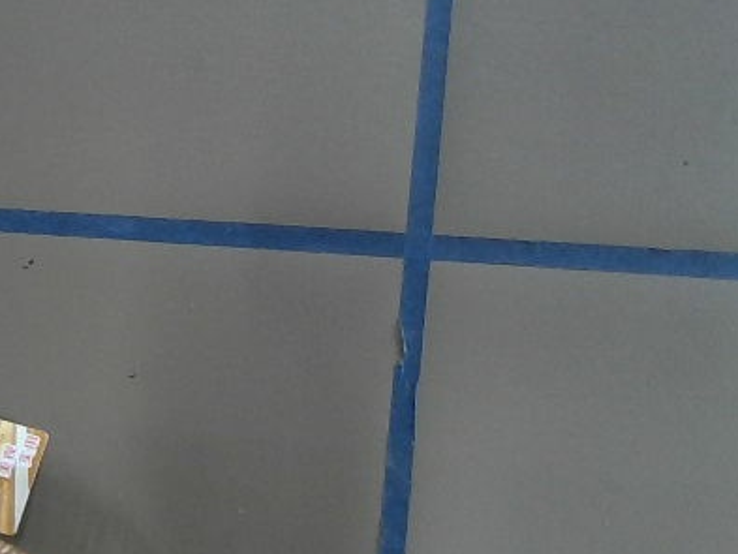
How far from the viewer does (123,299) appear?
13.66 inches

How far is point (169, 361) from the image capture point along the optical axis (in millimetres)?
343

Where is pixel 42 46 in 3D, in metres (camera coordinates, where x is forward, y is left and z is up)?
(0.361, 0.138, 0.098)

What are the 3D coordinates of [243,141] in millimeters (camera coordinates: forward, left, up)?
(350, 51, 55)

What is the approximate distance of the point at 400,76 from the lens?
1.140 feet

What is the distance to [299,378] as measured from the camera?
1.110 feet

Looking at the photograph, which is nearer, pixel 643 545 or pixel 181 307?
pixel 643 545

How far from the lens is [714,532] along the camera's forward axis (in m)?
0.322

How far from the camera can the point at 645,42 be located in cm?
34.1

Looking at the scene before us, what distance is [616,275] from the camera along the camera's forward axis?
0.333m

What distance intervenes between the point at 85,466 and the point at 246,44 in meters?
0.184

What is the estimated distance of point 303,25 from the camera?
1.158 feet

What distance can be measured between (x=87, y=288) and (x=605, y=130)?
0.214 meters

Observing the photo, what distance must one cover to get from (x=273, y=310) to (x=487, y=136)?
0.108m

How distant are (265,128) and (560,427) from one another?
16.3 centimetres

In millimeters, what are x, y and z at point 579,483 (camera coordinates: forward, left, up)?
(326, -77, -77)

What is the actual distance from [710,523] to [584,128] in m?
0.152

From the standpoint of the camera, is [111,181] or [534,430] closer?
[534,430]

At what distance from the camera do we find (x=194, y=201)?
1.145 feet

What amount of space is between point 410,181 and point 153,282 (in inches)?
4.37
